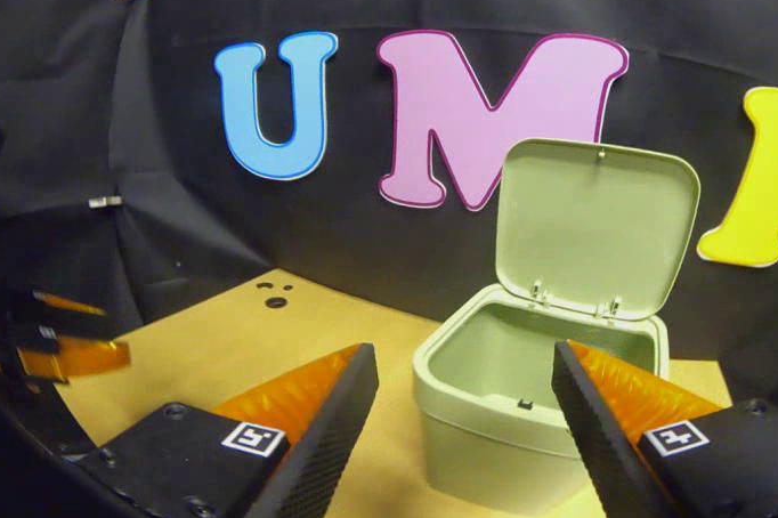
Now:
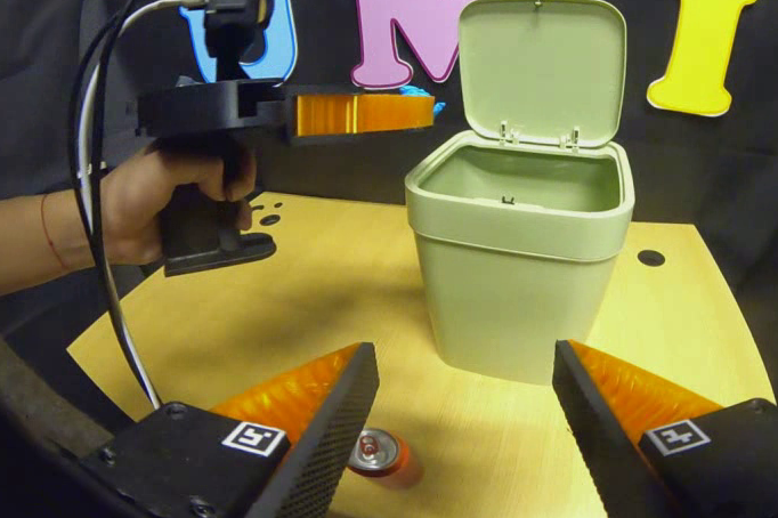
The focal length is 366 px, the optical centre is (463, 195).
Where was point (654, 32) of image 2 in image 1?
[720, 172]
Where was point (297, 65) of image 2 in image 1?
[323, 159]
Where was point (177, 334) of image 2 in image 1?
[162, 403]
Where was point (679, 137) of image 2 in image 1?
[722, 283]
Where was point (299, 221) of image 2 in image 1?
[305, 312]
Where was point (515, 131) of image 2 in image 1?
[548, 294]
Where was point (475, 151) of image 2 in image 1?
[501, 307]
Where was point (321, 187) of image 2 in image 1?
[335, 280]
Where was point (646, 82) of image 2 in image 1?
[700, 232]
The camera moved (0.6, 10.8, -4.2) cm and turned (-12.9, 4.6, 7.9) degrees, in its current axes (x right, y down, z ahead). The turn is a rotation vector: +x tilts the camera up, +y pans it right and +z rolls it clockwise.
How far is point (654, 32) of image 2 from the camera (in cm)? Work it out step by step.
Same point in image 1: (720, 172)
Lens distortion: too large to triangulate
Depth by eye: about 44.4 cm
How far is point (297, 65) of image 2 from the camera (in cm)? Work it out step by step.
Same point in image 1: (323, 159)
Lens distortion: too large to triangulate
Depth by eye: about 59.4 cm
